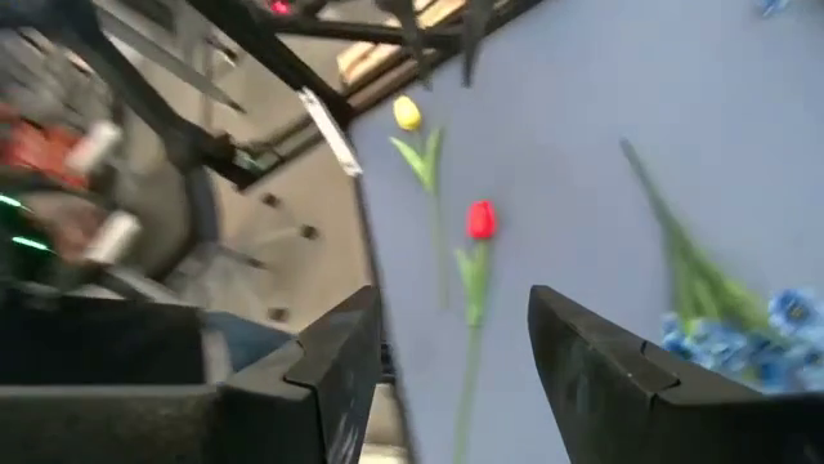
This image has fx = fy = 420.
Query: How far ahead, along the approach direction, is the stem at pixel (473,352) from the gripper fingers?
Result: ~316 millimetres
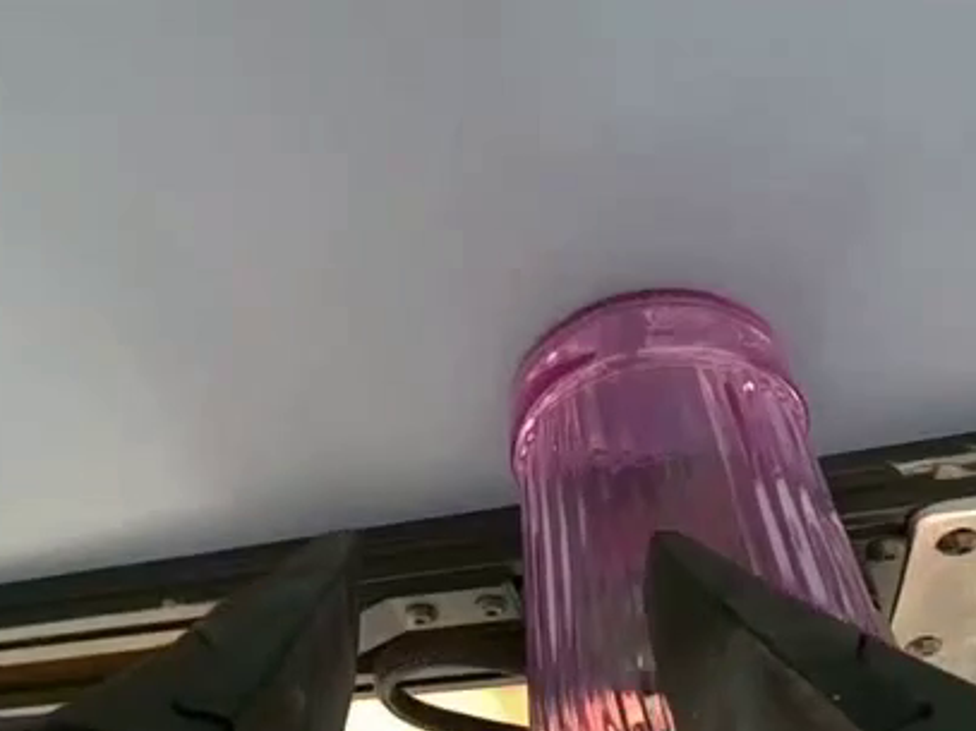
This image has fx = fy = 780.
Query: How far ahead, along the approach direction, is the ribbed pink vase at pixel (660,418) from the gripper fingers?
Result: ~45 millimetres
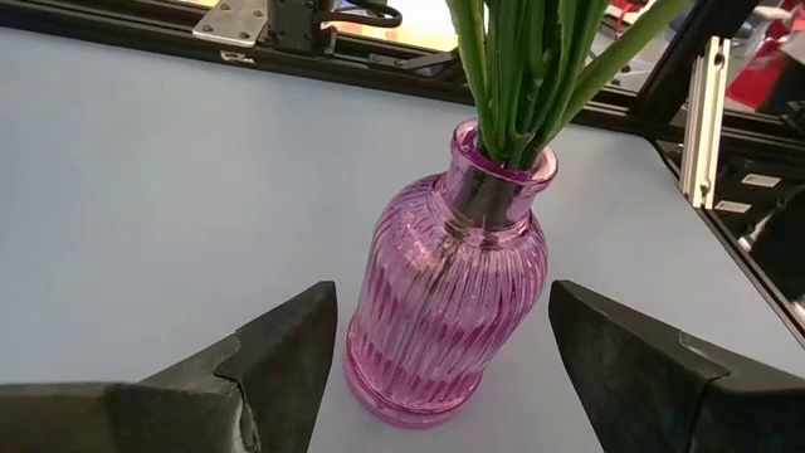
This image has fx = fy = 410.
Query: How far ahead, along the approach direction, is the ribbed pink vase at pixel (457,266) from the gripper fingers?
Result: ~11 millimetres
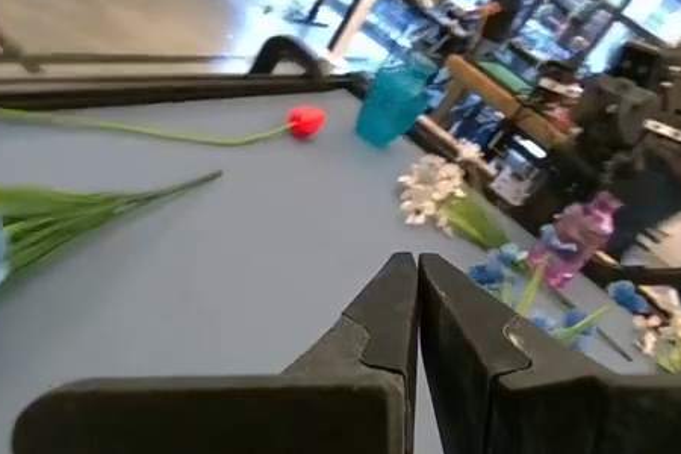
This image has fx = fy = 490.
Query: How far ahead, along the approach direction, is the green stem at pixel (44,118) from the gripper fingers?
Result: ~245 millimetres
